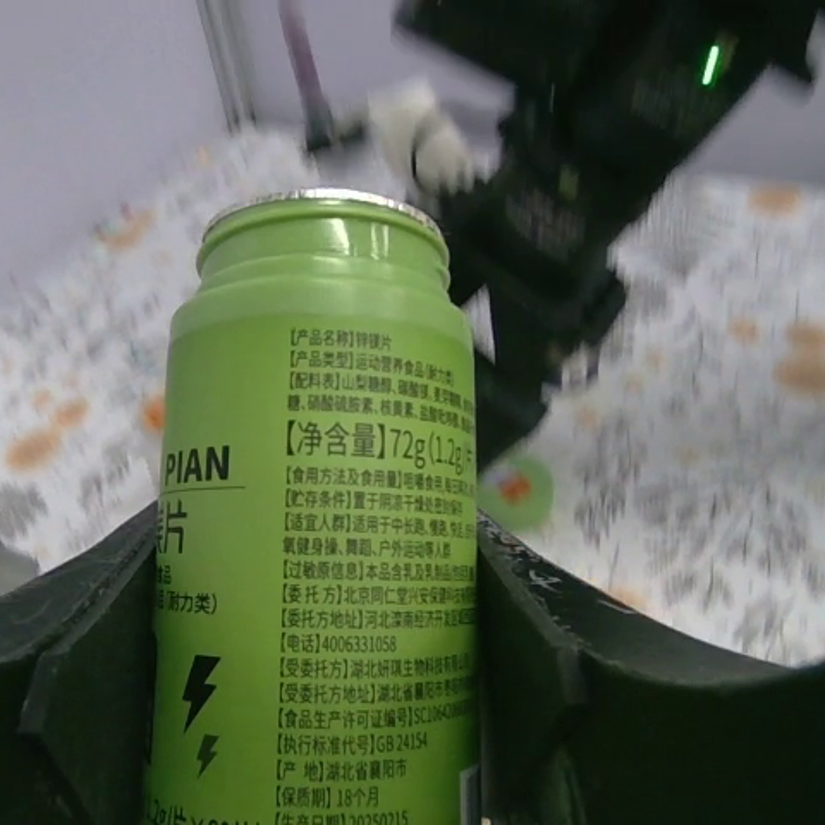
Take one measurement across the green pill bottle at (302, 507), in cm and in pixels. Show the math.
Physical size ≈ 4.5 cm
Edges: (158, 507), (475, 507)
Size in pixels = 475 - 158 = 317 px
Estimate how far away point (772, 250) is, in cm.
56.2
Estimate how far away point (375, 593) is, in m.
0.09
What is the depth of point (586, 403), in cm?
48.3
